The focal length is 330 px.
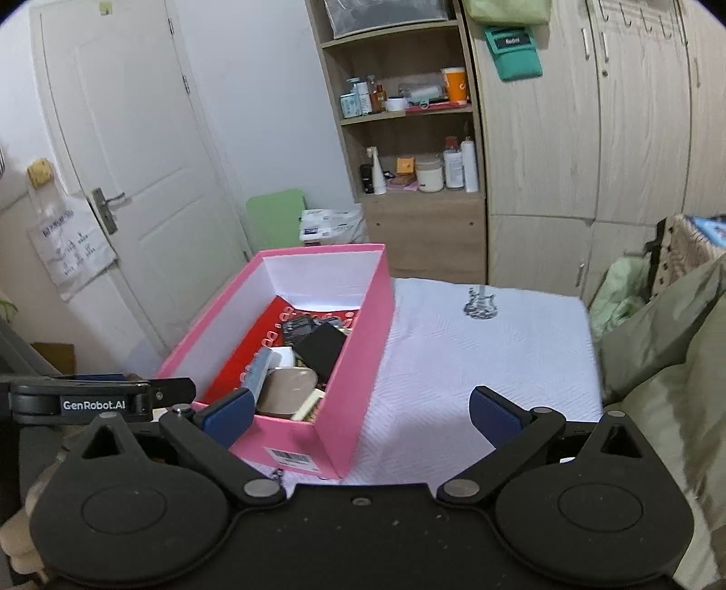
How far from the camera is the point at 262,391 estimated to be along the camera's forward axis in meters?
0.370

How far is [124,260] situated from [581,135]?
5.582ft

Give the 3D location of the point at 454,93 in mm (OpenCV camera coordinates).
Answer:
(308, -730, 911)

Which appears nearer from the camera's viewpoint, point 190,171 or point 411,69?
point 411,69

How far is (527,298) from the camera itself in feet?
1.511

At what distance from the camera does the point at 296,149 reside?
1.476 metres

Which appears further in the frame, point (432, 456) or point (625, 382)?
point (625, 382)

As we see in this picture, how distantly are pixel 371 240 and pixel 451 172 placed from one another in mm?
404

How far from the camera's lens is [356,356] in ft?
1.069

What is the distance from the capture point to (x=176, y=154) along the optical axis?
4.312 feet

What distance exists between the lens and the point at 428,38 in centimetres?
90.4

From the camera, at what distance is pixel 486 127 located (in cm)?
85.7

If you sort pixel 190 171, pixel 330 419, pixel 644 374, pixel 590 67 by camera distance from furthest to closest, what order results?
pixel 190 171, pixel 590 67, pixel 644 374, pixel 330 419

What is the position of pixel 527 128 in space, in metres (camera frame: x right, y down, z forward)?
(0.496, -0.553, 0.805)

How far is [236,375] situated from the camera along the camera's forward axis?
395mm

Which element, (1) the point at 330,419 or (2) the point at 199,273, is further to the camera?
(2) the point at 199,273

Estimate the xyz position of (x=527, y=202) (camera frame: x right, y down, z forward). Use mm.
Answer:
(538, -361, 954)

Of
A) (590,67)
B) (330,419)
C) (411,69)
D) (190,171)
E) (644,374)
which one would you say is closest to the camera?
(330,419)

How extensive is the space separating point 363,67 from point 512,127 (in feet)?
2.076

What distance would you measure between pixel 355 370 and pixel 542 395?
0.698 feet

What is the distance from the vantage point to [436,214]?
113.0cm

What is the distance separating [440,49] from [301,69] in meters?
0.614

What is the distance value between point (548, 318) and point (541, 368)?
0.316ft
